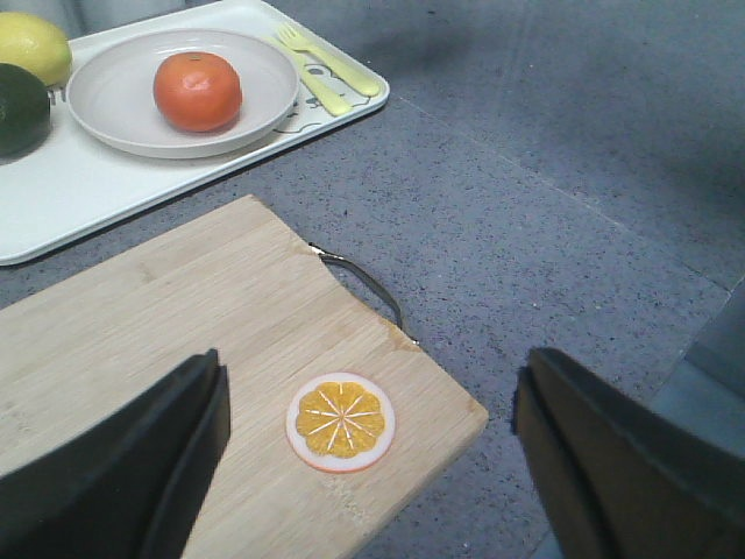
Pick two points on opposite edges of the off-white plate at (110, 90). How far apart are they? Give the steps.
Physical span ≈ 19.4 cm
Edges: (66, 93), (297, 93)
Span in the image = 297 − 66 = 231 px
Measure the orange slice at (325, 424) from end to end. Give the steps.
Physical span ≈ 5.8 cm
Edges: (286, 430), (393, 414)
Span in the image = √((393 − 286)² + (430 − 414)²) = 108 px
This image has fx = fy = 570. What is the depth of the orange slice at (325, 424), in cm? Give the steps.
Distance = focal length × physical span / span in the image = 570 × 5.8 / 108 = 30.6 cm
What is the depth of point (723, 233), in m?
0.46
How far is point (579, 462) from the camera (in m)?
0.09
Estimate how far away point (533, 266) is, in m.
0.42
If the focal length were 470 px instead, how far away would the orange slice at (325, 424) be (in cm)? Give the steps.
Distance = focal length × physical span / span in the image = 470 × 5.8 / 108 = 25.2 cm
